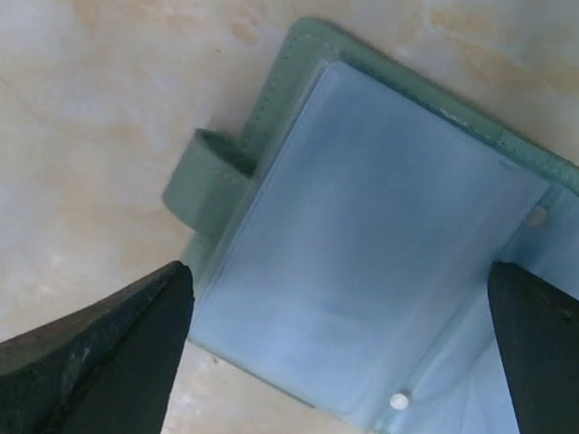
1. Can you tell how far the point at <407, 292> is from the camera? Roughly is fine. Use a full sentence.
The camera's distance to the point at <407, 292> comes out to 146 mm.
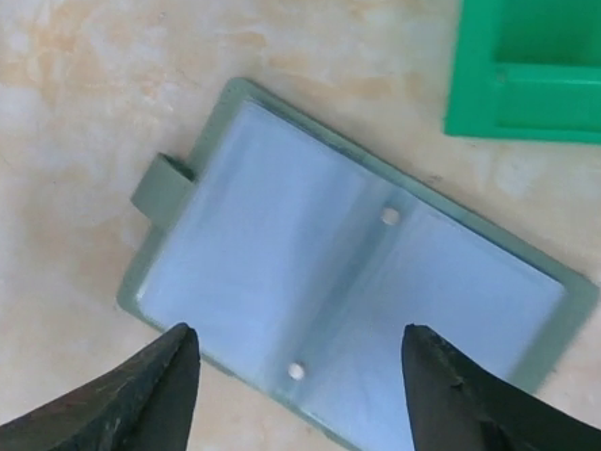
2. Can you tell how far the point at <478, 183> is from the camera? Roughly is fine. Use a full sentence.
The camera's distance to the point at <478, 183> comes out to 215 mm.
